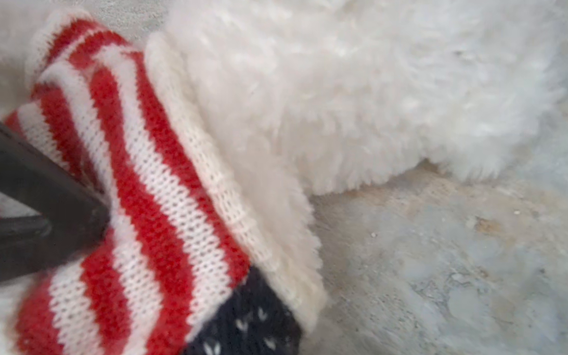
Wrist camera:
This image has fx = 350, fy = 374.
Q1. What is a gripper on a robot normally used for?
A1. It is used for grasping and moving objects.

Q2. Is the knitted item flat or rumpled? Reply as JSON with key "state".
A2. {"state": "rumpled"}

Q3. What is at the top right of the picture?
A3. It is something white, fluffy and furry, like part of a plush toy.

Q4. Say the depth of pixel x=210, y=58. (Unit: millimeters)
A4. 110

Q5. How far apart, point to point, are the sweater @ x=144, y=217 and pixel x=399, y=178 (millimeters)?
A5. 120

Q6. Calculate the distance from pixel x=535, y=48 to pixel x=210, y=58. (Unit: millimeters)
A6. 108

